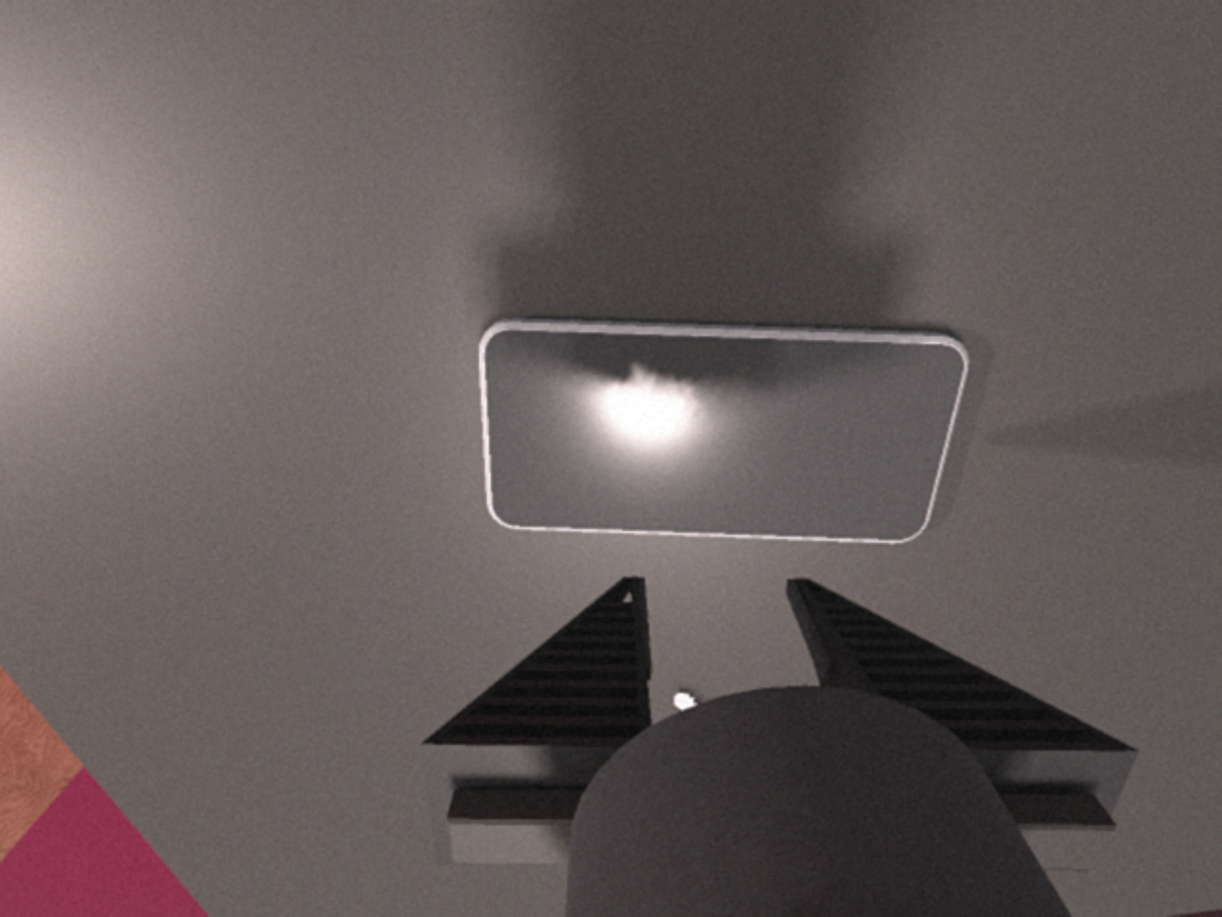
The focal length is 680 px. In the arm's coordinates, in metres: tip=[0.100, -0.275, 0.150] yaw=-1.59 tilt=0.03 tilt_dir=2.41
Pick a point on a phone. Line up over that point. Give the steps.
Phone: pixel (716, 428)
Where the gripper would land: (690, 457)
Gap right in the image: about 0.008 m
Gap up in the image: about 0.011 m
Image right, in the arm's axes = (cos(yaw), sin(yaw)) = (cos(-1.59), sin(-1.59)) = (-0.019, -1.000)
Image up, in the arm's axes = (-sin(yaw), cos(yaw)) = (1.000, -0.019)
Move = gap right * image right + gap up * image up = 0.008 * (-0.019, -1.000) + 0.011 * (1.000, -0.019) = (0.011, -0.008) m
New position = tip + move = (0.100, -0.275) + (0.011, -0.008) = (0.111, -0.283) m
Distance to move = sqrt(0.011^2 + (-0.008)^2) = 0.014 m
Already lined up (within 0.02 m)? 0.014 < 0.02, so yes
